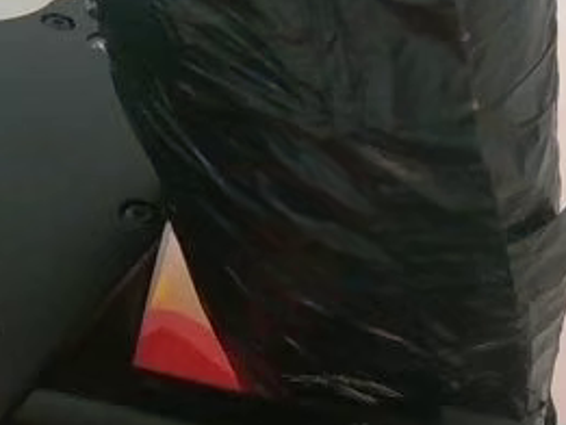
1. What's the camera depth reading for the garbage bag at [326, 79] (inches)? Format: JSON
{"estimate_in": 3.0}
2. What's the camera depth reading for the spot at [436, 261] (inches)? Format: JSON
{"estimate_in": 3.4}
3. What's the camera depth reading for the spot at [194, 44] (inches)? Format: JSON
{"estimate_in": 3.2}
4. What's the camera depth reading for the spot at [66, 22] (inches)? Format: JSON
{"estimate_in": 5.8}
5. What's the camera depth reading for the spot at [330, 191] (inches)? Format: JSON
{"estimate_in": 3.3}
